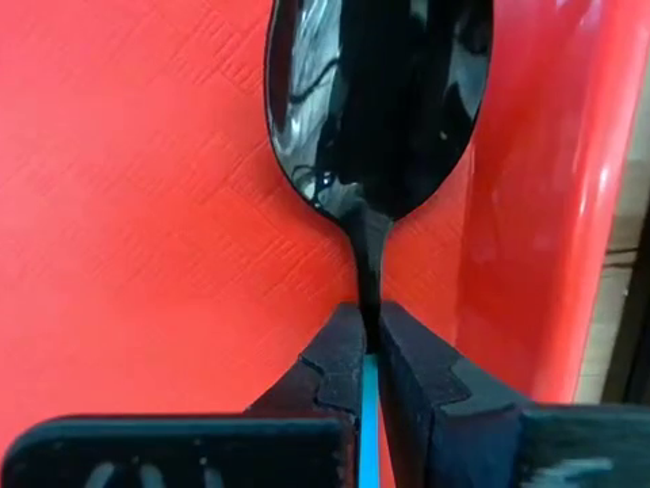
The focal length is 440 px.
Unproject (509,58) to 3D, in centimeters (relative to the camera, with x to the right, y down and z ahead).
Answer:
(3.8, -3.8, 9.0)

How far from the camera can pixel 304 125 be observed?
8.4 cm

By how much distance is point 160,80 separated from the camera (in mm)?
93

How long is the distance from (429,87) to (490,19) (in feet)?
0.058

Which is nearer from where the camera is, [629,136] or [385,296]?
[629,136]

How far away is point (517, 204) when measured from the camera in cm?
9.4

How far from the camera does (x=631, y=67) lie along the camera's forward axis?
0.244 feet

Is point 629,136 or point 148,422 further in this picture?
point 629,136

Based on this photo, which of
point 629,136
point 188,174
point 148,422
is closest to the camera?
point 148,422

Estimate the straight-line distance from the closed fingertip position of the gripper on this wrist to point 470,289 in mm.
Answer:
27

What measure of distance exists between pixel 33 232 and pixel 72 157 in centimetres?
2.1

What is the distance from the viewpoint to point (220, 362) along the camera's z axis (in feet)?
0.375

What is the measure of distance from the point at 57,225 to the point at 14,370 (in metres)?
0.043

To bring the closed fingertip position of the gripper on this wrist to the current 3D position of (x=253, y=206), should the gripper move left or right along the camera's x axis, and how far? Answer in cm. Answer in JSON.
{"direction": "left", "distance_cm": 2.7}

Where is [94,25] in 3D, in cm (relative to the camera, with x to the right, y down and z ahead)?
(-4.7, -4.5, 8.9)

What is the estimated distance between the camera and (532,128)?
0.289 feet

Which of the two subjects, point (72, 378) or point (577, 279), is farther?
point (72, 378)

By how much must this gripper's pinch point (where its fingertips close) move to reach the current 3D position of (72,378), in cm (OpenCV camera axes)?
(-7.7, 1.7, 0.5)

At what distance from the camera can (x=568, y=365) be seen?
0.093 meters

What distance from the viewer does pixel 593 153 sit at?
79mm

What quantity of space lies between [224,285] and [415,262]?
47 millimetres

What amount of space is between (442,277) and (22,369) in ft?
0.362

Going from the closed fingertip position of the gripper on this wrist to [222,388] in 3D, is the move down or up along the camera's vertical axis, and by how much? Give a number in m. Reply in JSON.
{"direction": "down", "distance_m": 0.020}

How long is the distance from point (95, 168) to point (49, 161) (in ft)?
0.033

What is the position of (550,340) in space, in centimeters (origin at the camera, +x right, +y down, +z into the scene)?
(4.8, 2.1, 9.3)

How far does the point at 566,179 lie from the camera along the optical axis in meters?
0.084

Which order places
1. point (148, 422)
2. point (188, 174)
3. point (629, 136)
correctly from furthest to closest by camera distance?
1. point (188, 174)
2. point (629, 136)
3. point (148, 422)
